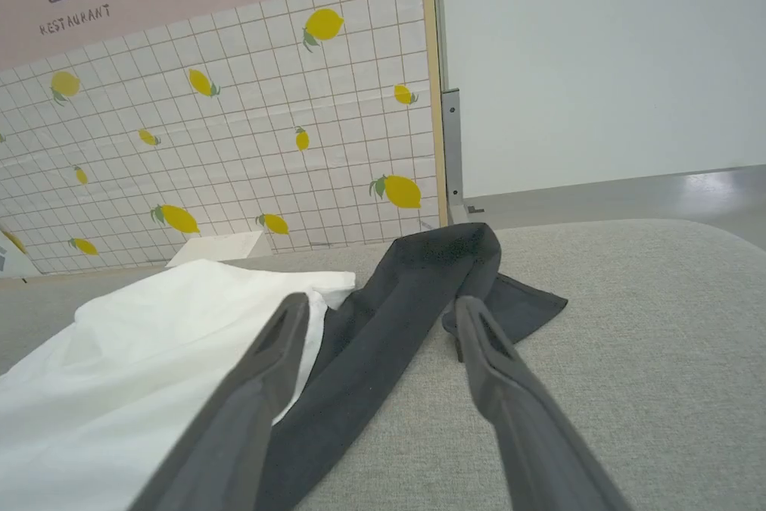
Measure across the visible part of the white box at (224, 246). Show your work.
Physical size ≈ 24.2 cm
Edge pixels: (176, 252), (268, 242)
Size in the image = √((268 - 176)² + (252 - 242)²) = 93 px
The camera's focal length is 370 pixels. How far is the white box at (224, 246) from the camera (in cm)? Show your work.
Depth = focal length · physical size / size in the image = 370 · 24.2 / 93 = 96.3 cm
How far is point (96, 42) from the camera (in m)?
0.72
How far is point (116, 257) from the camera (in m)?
1.07
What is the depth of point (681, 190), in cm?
96.0
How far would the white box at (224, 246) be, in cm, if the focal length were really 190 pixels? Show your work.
Depth = focal length · physical size / size in the image = 190 · 24.2 / 93 = 49.4 cm
